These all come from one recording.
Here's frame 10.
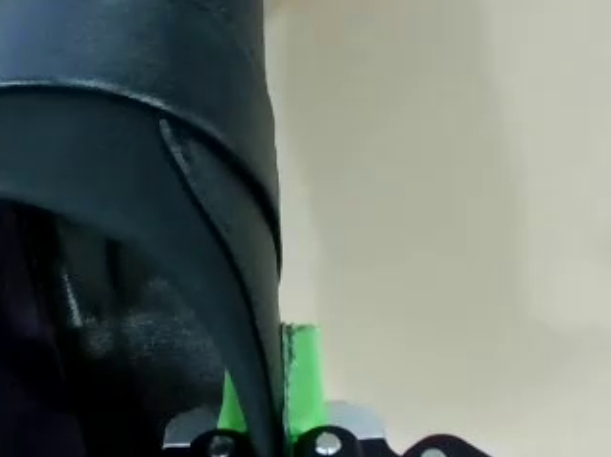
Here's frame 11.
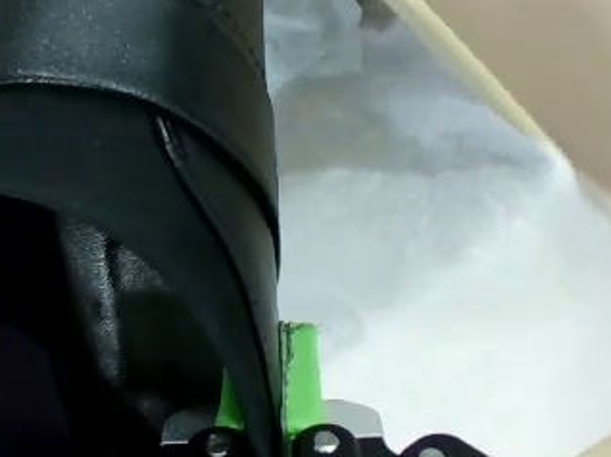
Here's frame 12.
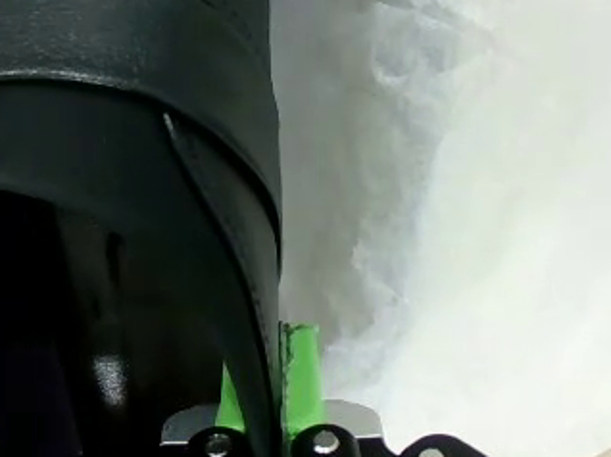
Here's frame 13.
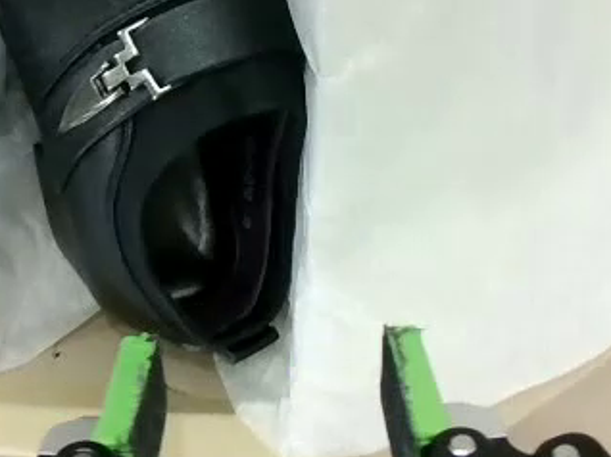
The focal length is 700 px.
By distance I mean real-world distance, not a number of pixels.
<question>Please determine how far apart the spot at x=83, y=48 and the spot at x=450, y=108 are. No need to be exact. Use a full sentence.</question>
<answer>The segment joining the spot at x=83, y=48 and the spot at x=450, y=108 has a length of 12 cm.</answer>
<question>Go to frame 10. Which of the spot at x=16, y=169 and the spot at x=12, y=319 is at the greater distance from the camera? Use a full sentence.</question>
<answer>Of the spot at x=16, y=169 and the spot at x=12, y=319, the camera is farther from the spot at x=12, y=319.</answer>
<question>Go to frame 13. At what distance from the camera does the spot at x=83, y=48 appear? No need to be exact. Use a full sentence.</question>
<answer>The depth of the spot at x=83, y=48 is 20 cm.</answer>
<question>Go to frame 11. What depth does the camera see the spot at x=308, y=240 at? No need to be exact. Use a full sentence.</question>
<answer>The depth of the spot at x=308, y=240 is 28 cm.</answer>
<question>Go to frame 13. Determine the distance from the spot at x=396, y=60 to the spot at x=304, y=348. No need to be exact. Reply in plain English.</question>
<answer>Straight-line distance, the spot at x=396, y=60 to the spot at x=304, y=348: 10 cm.</answer>
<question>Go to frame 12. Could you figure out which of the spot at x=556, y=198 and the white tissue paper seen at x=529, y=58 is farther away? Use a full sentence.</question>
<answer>As for the spot at x=556, y=198 and the white tissue paper seen at x=529, y=58, the farther away is the spot at x=556, y=198.</answer>
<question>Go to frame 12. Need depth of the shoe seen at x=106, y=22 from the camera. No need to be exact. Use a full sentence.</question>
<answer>The shoe seen at x=106, y=22 lies at roughly 10 cm from the camera.</answer>
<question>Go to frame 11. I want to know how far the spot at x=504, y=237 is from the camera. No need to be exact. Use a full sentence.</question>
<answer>Relative to the camera, the spot at x=504, y=237 sits at a depth of 27 cm.</answer>
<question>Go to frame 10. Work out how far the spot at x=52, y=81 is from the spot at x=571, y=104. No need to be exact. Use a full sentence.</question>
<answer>The direct distance between the spot at x=52, y=81 and the spot at x=571, y=104 works out to 28 cm.</answer>
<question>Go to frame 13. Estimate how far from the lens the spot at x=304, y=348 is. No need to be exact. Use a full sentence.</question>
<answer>The depth of the spot at x=304, y=348 is 23 cm.</answer>
